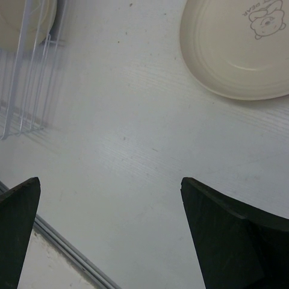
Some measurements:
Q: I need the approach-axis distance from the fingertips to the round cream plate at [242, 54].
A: 192 millimeters
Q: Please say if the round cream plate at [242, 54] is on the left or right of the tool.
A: Right
